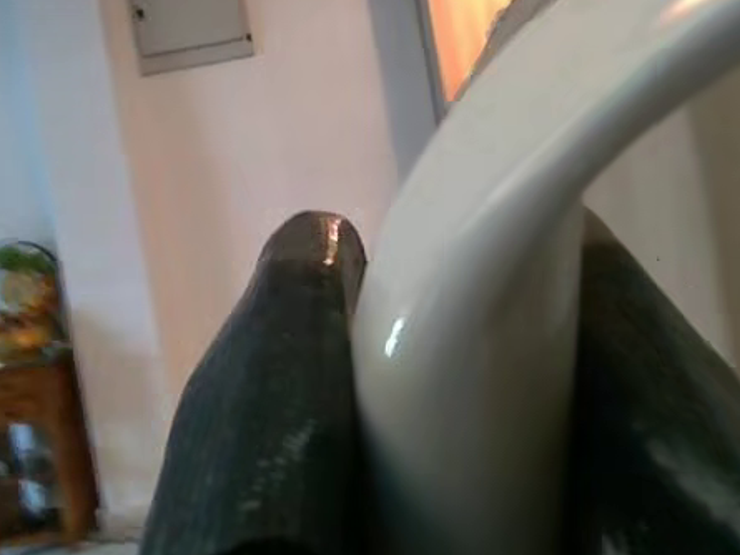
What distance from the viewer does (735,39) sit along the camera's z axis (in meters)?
0.079

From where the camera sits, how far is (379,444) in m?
0.065

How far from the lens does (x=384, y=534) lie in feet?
0.216

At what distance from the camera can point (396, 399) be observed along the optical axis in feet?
0.210
